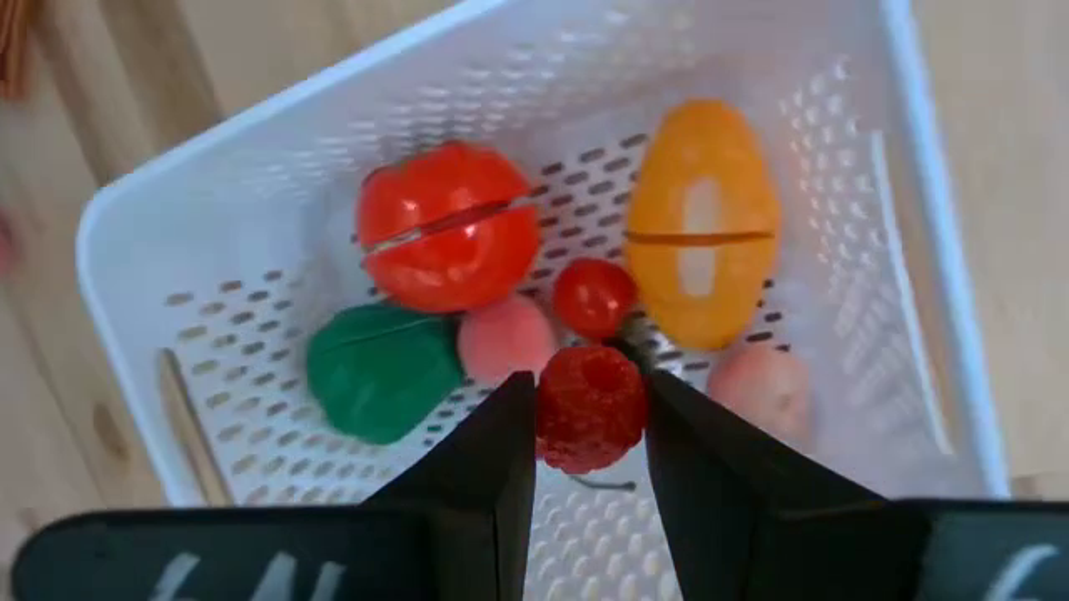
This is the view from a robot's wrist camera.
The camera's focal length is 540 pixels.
Input: is the red tomato located at (446, 226) down or up from the red berry in the frame
Output: up
Input: In the picture, does the path from the red berry to the small red ball go down or up?
Output: up
Input: Is the width of the small red ball larger than 0.011m? (yes/no)
Output: yes
Input: For the red tomato located at (446, 226) to reach the red berry, which depth direction relative to the camera is needed: farther or closer?
Output: closer
Input: If someone dragged the red berry to the small red ball, would that drag bring the object closer to the camera or farther from it?
Output: farther
